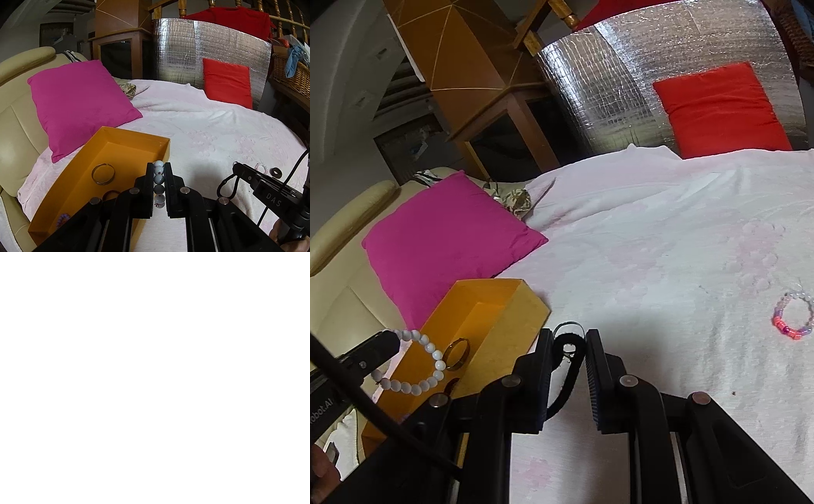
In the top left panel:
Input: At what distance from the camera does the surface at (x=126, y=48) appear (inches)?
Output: 30.9 inches.
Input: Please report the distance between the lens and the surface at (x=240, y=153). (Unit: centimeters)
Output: 33.4 centimeters.
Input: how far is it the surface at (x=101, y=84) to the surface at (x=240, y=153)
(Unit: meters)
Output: 0.557 meters.
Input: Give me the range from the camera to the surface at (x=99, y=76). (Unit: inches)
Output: 18.2 inches.
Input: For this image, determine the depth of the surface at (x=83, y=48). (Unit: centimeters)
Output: 333.9 centimeters.
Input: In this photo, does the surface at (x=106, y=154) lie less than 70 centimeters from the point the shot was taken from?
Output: Yes.
